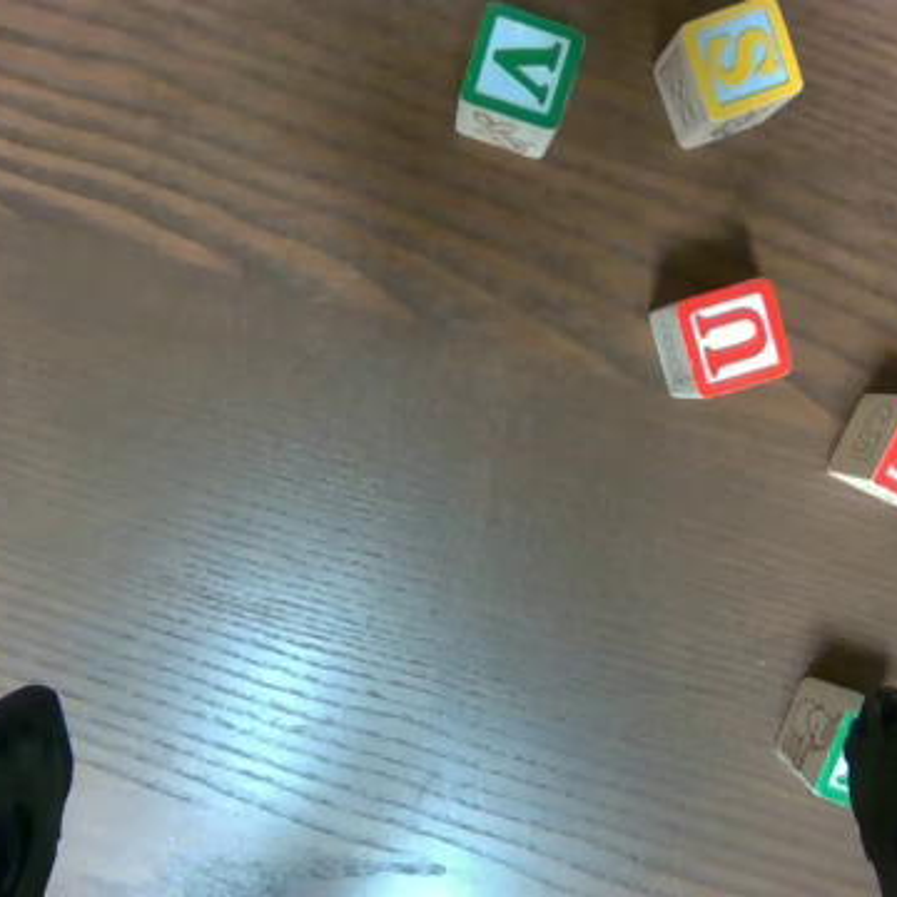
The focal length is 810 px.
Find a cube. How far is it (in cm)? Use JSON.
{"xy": [531, 48], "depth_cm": 23.2}
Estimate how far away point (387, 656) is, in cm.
27.7
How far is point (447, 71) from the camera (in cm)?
26.2
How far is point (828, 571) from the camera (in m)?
0.279
